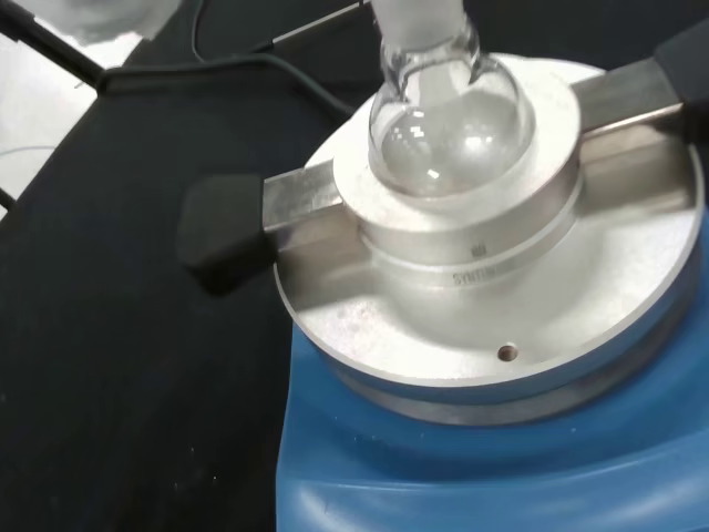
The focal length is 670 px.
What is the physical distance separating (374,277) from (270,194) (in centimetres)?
4.7

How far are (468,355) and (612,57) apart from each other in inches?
10.31

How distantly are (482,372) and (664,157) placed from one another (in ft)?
0.276

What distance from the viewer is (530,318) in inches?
8.00

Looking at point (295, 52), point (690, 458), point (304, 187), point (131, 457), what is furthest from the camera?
point (295, 52)

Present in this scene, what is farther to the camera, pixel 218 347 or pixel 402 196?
pixel 218 347

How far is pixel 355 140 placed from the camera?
0.708 feet

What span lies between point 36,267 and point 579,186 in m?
0.361

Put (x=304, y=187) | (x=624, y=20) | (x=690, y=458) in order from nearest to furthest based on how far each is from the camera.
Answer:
(x=690, y=458), (x=304, y=187), (x=624, y=20)

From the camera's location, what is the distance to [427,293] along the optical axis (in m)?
0.215

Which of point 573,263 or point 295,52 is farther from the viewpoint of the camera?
point 295,52

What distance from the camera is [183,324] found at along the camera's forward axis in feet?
1.200

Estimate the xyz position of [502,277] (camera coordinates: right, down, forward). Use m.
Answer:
(0.044, 0.003, 0.205)

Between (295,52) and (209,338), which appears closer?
(209,338)

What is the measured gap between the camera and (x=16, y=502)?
32.9 centimetres

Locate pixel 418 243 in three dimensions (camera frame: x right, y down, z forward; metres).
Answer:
(0.018, -0.007, 0.196)

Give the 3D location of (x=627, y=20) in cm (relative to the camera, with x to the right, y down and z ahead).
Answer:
(15.9, -14.6, 40.3)

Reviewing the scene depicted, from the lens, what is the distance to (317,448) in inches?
9.11

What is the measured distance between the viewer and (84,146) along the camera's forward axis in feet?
1.668

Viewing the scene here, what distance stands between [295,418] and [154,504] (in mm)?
105

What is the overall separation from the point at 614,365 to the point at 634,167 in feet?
0.195

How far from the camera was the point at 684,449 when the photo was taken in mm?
195

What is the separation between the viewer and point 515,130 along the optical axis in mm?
182
